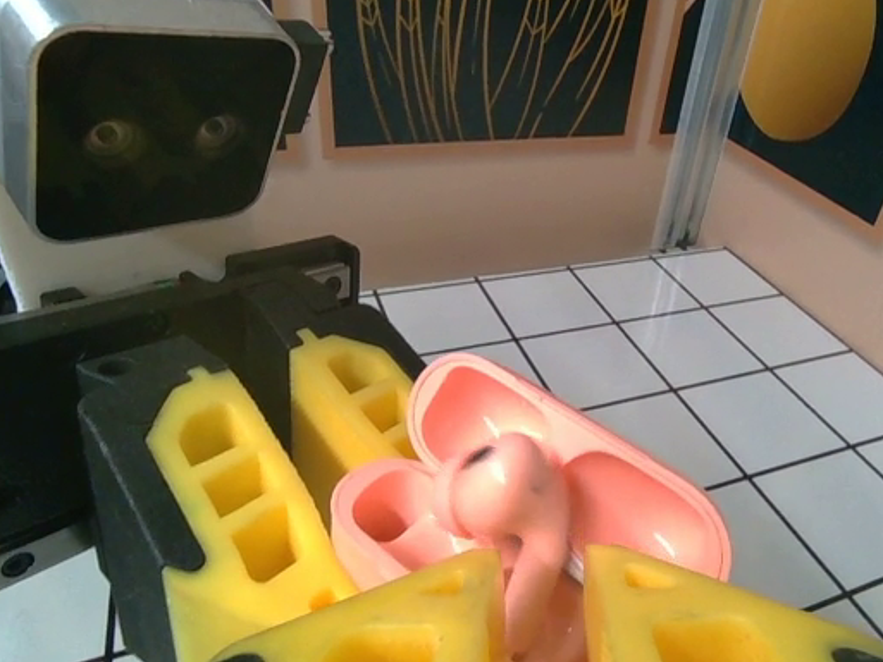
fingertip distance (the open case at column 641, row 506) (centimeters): 1.9
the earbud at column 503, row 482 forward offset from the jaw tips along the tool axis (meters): 0.006
